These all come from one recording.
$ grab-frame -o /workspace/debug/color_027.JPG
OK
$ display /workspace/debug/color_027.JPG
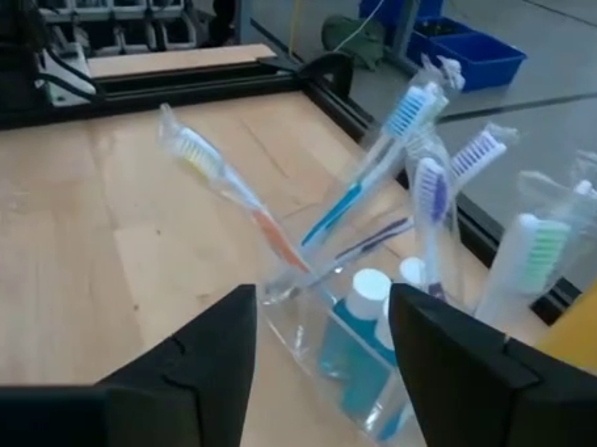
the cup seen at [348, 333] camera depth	25 cm
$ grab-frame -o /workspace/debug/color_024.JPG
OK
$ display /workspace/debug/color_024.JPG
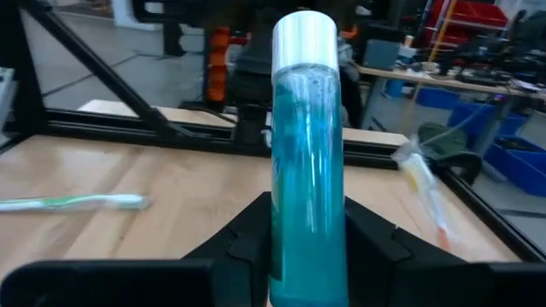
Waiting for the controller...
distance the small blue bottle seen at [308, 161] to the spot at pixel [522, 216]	256 cm
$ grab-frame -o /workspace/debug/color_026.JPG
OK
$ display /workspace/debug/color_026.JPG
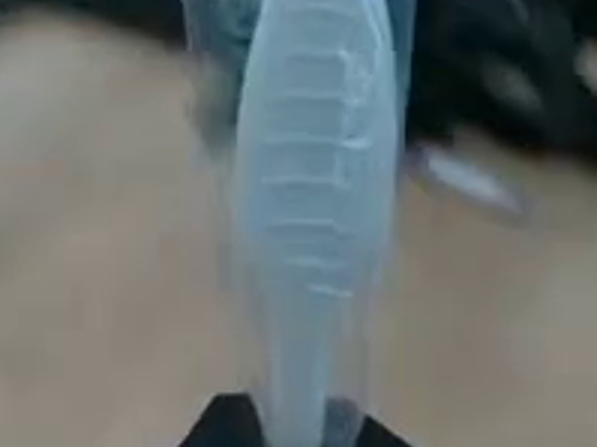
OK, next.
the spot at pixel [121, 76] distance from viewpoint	64 cm
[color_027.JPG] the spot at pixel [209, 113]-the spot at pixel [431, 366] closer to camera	the spot at pixel [431, 366]
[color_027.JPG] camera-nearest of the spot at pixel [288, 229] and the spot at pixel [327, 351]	the spot at pixel [327, 351]
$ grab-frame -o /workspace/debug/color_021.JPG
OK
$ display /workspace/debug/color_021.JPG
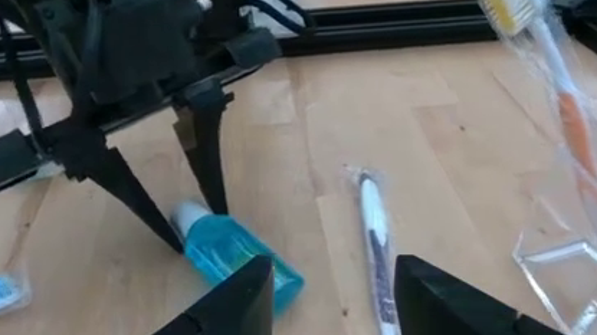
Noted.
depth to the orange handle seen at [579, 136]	20 cm
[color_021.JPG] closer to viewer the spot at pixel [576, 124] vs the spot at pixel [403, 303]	the spot at pixel [403, 303]
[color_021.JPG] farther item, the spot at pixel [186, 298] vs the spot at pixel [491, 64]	the spot at pixel [491, 64]
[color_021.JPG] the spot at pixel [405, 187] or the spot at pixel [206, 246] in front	the spot at pixel [206, 246]
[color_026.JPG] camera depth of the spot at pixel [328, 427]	10 cm
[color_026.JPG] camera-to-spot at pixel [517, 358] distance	48 cm
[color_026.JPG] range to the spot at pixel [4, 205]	51 cm
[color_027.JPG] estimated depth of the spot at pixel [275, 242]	27 cm
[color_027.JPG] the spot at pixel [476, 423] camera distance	7 cm
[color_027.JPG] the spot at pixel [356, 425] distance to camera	27 cm
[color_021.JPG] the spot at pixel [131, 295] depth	25 cm
